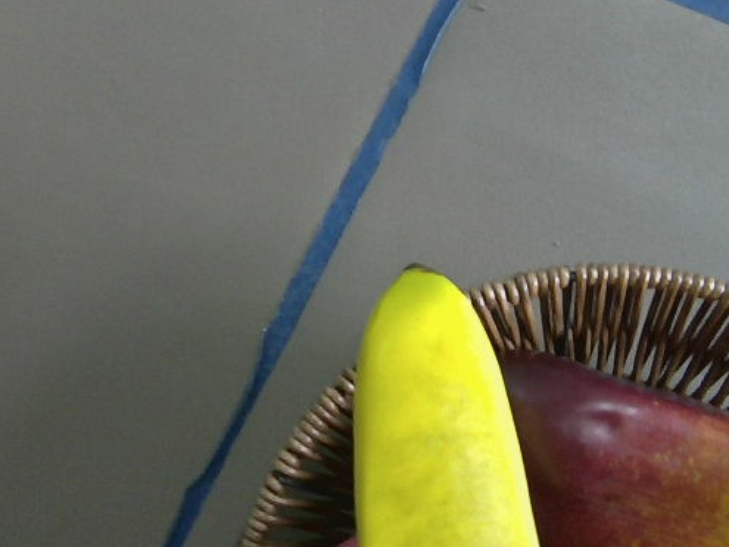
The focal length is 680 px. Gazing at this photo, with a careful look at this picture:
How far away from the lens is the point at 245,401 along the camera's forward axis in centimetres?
26.3

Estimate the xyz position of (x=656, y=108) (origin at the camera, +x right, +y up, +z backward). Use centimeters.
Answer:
(11.2, 6.3, -26.0)

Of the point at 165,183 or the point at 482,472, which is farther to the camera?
the point at 165,183

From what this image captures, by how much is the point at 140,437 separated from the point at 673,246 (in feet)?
0.711

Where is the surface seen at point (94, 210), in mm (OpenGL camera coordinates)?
(-111, 26, -286)

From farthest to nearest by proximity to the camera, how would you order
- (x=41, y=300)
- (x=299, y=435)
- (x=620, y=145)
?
(x=41, y=300), (x=620, y=145), (x=299, y=435)

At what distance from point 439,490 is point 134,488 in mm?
181

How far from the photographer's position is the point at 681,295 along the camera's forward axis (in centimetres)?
20.7

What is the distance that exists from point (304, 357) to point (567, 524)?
118mm

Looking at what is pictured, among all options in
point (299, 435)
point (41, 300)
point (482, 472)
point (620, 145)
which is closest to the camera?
point (482, 472)

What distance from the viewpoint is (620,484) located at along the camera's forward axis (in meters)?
0.181

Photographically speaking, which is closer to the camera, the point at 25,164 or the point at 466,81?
the point at 466,81

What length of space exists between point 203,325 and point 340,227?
0.066m

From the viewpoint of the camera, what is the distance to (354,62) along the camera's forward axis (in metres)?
0.279

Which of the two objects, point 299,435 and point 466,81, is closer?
point 299,435

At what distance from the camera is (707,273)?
0.811 ft

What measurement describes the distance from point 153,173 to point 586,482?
20.4 cm

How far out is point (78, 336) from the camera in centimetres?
27.8

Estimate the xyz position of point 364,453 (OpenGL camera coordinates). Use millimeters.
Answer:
(0, -37, -138)

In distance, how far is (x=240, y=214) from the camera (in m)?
0.276

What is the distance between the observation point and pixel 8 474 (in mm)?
273

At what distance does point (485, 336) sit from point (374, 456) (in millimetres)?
37

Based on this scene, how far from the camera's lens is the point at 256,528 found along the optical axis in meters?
0.212
